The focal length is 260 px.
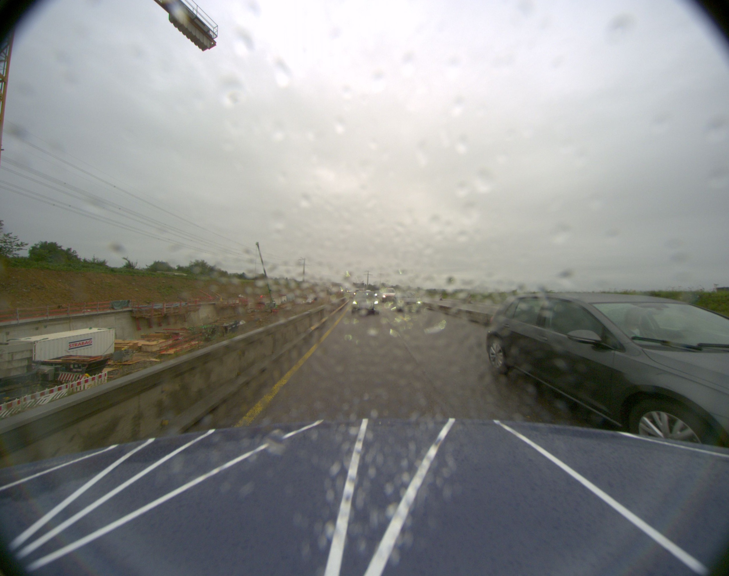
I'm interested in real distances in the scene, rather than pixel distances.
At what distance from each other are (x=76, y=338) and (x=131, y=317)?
15261mm

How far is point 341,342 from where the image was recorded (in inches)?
326

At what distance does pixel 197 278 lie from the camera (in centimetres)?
6656

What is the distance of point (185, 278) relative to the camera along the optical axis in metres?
62.3

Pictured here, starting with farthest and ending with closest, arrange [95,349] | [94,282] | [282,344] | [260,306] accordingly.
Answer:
[260,306] → [94,282] → [95,349] → [282,344]

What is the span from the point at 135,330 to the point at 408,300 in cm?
4018

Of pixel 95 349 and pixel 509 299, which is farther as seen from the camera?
pixel 509 299

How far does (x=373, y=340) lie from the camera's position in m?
8.56

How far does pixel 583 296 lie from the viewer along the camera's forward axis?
25696 millimetres

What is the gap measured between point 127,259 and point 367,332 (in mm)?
72059

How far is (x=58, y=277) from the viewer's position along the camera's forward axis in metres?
35.5

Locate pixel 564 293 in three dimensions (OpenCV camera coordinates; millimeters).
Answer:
(22249, 288, 28698)

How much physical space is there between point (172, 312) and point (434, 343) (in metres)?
46.1

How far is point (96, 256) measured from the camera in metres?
59.2

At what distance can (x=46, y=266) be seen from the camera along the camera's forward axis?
3570 centimetres

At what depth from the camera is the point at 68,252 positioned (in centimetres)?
5811

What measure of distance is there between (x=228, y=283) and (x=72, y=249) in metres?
32.7

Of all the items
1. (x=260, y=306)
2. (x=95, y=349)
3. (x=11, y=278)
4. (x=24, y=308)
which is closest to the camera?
(x=95, y=349)

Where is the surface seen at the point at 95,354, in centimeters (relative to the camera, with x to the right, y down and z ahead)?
(-2561, 605, 2423)

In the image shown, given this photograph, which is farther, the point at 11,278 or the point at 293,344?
the point at 11,278

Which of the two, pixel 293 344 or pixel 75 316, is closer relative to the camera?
pixel 293 344

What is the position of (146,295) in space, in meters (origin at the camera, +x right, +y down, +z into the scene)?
(-37.59, 0.85, 43.83)

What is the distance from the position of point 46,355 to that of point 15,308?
12995 millimetres
